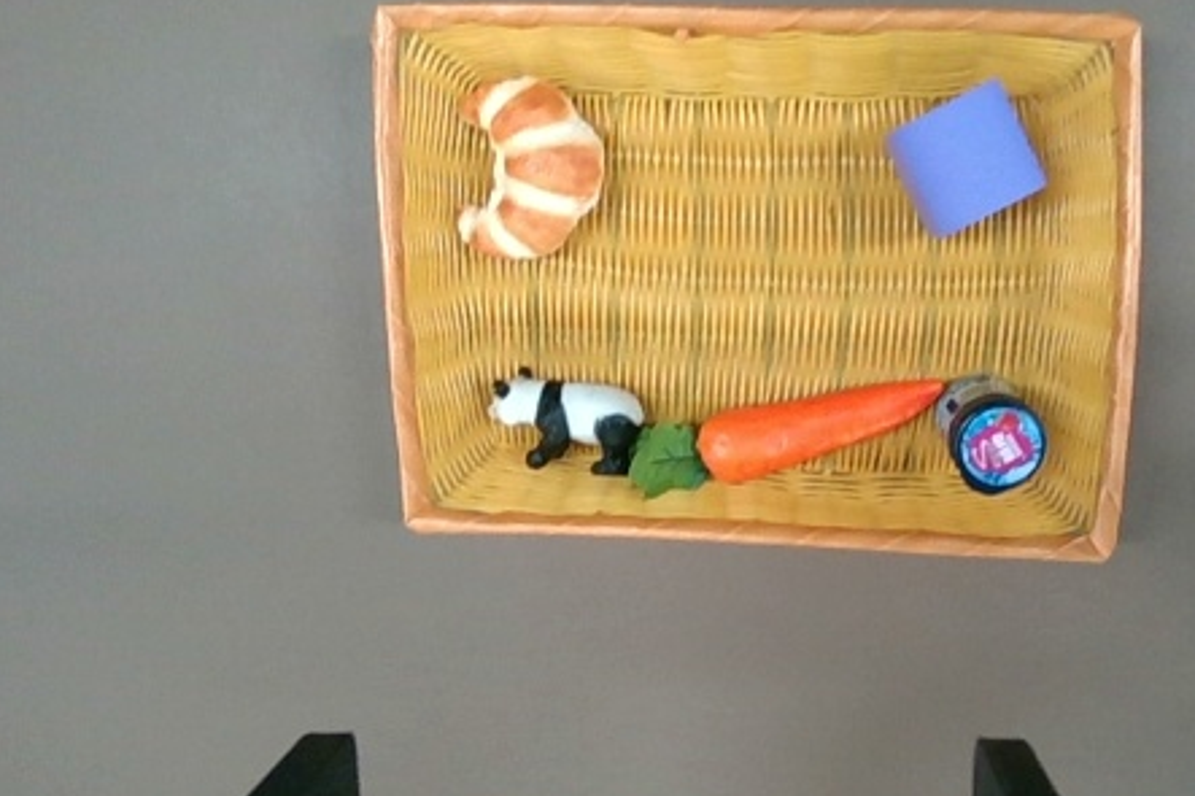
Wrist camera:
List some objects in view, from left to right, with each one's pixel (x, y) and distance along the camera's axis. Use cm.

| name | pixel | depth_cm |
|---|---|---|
| toy croissant | [548, 168] | 56.2 |
| toy panda | [565, 414] | 60.6 |
| yellow wicker basket | [753, 236] | 61.1 |
| orange toy carrot | [756, 441] | 59.8 |
| blue cube | [969, 157] | 52.9 |

